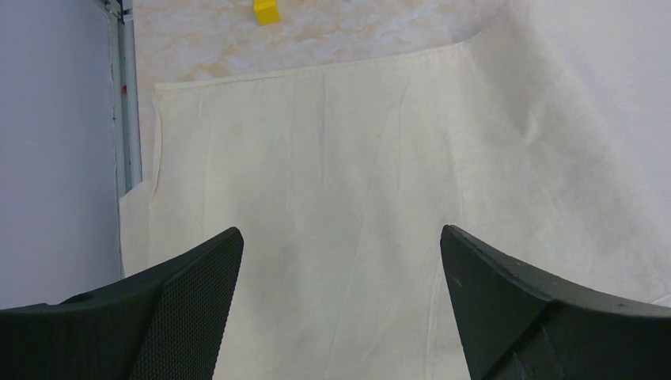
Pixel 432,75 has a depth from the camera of thirty-seven centimetres.
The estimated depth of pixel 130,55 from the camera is forty-two centimetres.
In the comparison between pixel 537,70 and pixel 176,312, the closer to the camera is pixel 176,312.
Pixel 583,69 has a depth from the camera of thirty-six centimetres.
